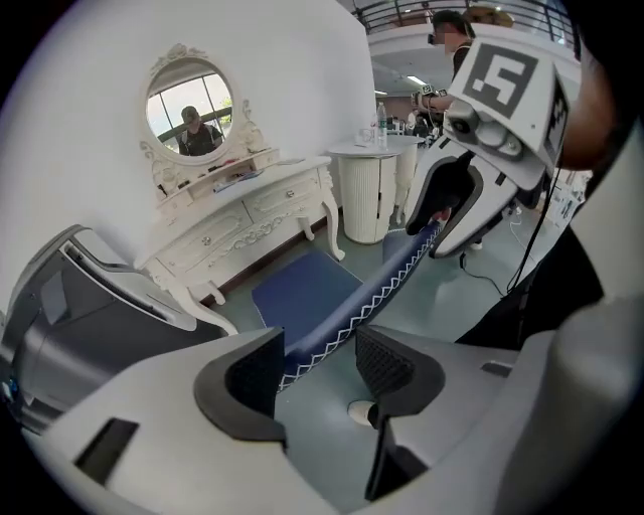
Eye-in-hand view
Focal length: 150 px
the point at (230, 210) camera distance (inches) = 21
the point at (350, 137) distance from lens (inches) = 47
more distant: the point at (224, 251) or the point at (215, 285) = point at (215, 285)
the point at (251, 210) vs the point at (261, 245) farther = point at (261, 245)
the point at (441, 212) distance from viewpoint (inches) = 6
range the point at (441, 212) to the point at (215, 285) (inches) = 53
